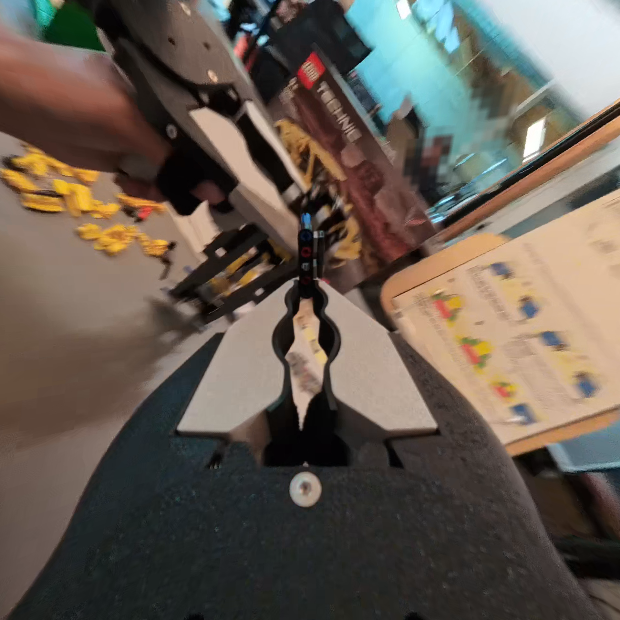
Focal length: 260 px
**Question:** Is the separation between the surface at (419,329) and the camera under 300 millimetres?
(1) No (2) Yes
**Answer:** (1) No

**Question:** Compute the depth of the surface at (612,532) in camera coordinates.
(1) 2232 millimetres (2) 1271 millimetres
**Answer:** (2) 1271 millimetres

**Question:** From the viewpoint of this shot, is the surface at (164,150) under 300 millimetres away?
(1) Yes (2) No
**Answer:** (1) Yes

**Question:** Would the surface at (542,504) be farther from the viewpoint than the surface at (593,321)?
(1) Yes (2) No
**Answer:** (1) Yes

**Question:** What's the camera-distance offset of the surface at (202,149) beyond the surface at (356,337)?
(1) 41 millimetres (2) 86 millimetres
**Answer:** (1) 41 millimetres

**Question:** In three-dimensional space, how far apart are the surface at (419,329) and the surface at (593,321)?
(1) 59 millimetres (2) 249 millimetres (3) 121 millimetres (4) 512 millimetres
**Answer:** (2) 249 millimetres

